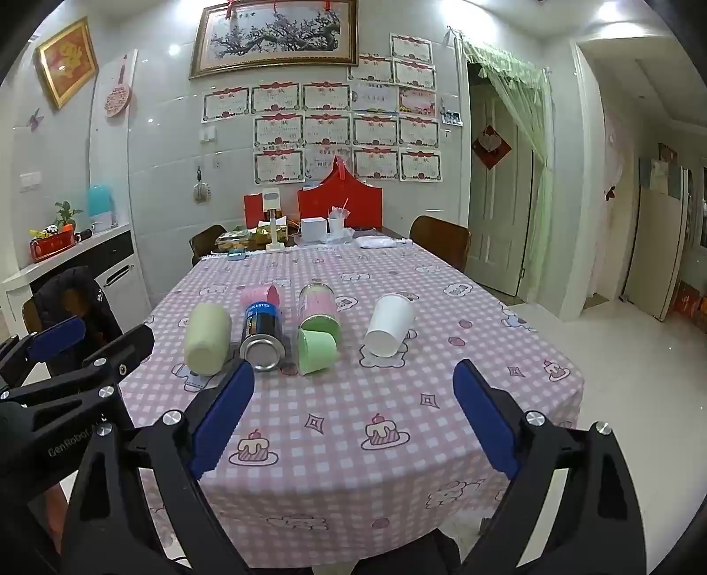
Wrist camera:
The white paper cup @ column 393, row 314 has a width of 5.7 cm.
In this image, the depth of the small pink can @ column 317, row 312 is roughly 40.0 cm.
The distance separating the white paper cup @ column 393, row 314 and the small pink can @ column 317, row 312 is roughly 11.4 cm.
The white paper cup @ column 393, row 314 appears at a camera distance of 40.8 cm.
